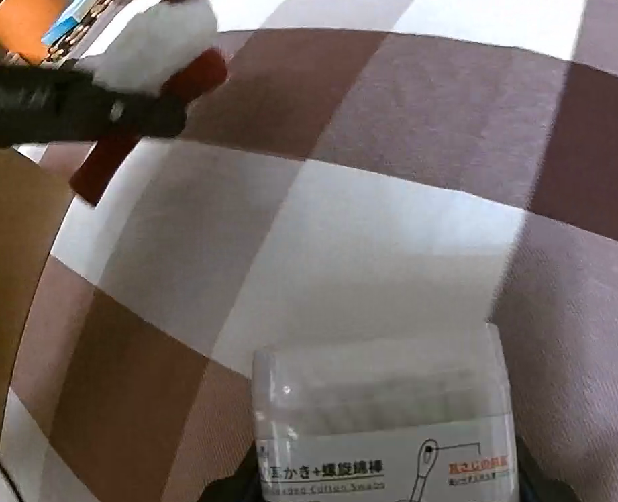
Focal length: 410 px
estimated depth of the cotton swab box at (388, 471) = 77 millimetres
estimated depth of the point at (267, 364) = 92 millimetres
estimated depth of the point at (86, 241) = 225 millimetres
